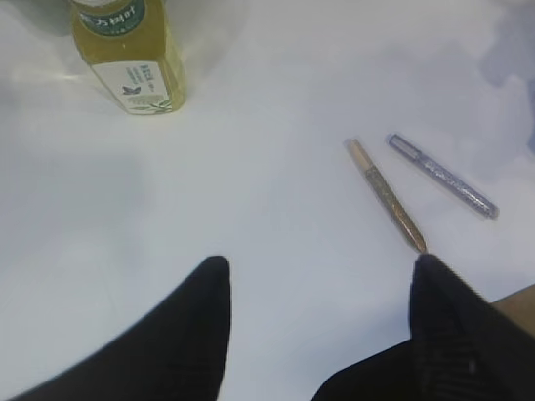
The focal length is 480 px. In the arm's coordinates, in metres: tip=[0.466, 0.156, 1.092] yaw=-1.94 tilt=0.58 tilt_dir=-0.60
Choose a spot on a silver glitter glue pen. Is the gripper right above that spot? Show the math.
Silver glitter glue pen: at (478, 202)
Where the gripper would land: (261, 263)
Error right in the image ≈ 0.209 m
Error up in the image ≈ 0.061 m
Image right, in the arm's axes = (cos(yaw), sin(yaw)) = (cos(-1.94), sin(-1.94)) = (-0.361, -0.933)
Image up, in the arm's axes = (-sin(yaw), cos(yaw)) = (0.933, -0.361)
Move = error right × image right + error up × image up = 0.209 × (-0.361, -0.933) + 0.061 × (0.933, -0.361) = (-0.019, -0.217) m
Target = tip + move = (0.466, 0.156) + (-0.019, -0.217) = (0.447, -0.061) m
Length of the move = √((-0.019)² + (-0.217)²) = 0.218 m
Lined up (within 0.02 m)? 0.218 ≥ 0.02, so no
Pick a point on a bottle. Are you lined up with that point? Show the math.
Bottle: at (122, 36)
Where the gripper would land: (261, 263)
Error right in the image ≈ -0.100 m
Error up in the image ≈ 0.144 m
Image right, in the arm's axes = (cos(yaw), sin(yaw)) = (cos(-1.94), sin(-1.94)) = (-0.361, -0.933)
Image up, in the arm's axes = (-sin(yaw), cos(yaw)) = (0.933, -0.361)
Move = error right × image right + error up × image up = -0.100 × (-0.361, -0.933) + 0.144 × (0.933, -0.361) = (0.170, 0.041) m
Target = tip + move = (0.466, 0.156) + (0.170, 0.041) = (0.636, 0.197) m
Length of the move = √(0.170² + 0.041²) = 0.175 m
Lined up (within 0.02 m)? 0.175 ≥ 0.02, so no
